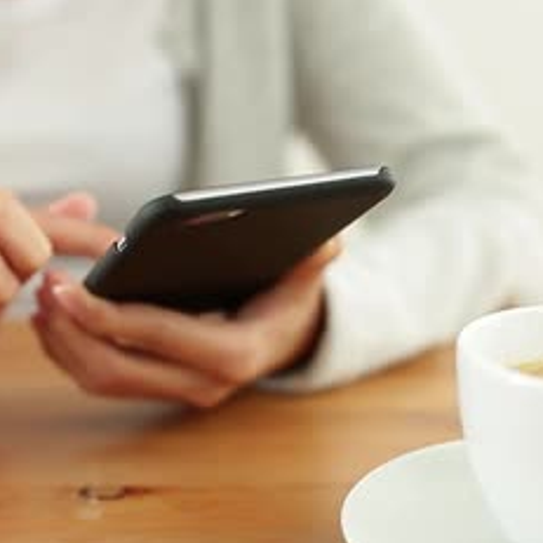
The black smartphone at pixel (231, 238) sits 678 mm from the camera.
